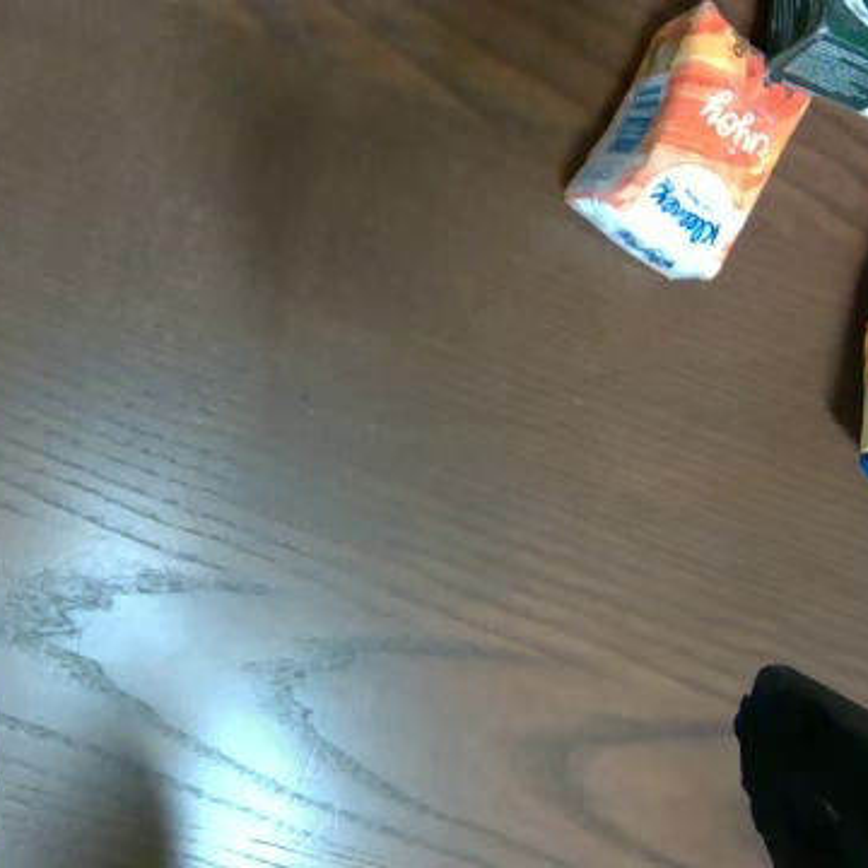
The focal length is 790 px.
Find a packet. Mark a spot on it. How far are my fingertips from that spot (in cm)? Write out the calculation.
Where the fingertips would meet: at (350, 712), depth ≈ 9.5 cm
Packet: at (671, 179), depth ≈ 24.4 cm
Forward = object depth - fingertip depth = 24.4 - 9.5 = 14.9 cm
Right of the fingertips ≈ 9.9 cm
Down from the fingertips ≈ -11.4 cm
Total distance = √(forward² + right² + down²) = √(14.9² + 9.9² + (-11.4)²) = 21.2 cm
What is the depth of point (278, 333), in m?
0.27
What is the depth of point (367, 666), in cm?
29.7
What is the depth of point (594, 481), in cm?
29.6
